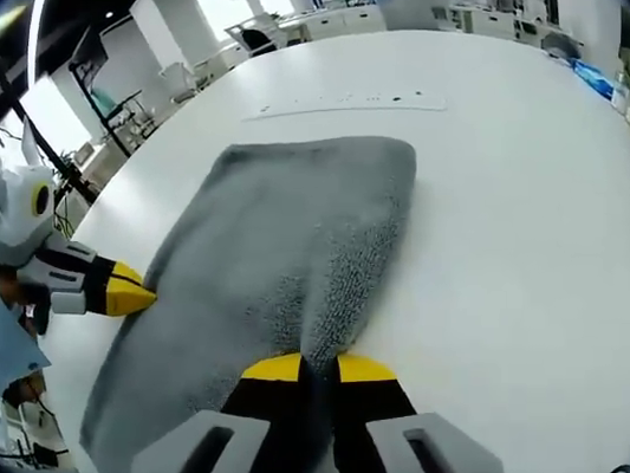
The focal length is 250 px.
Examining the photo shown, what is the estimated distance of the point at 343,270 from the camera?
0.121 metres

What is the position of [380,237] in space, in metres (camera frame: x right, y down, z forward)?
(0.034, 0.000, 0.127)

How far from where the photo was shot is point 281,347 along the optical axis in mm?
113

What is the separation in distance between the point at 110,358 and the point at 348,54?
62.9 cm

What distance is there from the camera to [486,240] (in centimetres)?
12.7

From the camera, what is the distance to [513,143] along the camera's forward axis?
0.537ft

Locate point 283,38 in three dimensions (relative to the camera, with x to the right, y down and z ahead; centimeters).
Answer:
(-31.6, -205.1, 196.7)

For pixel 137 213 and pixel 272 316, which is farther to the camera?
pixel 137 213

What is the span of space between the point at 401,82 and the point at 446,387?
1.140 feet

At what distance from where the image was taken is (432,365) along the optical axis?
0.327 feet

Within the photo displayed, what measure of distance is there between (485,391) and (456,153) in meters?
0.176

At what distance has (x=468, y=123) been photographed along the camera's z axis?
195 millimetres

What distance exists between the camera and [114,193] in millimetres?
408

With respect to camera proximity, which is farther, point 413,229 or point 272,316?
point 413,229

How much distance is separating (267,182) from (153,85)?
4818 mm

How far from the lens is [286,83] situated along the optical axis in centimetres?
40.0

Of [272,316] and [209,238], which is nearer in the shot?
[272,316]
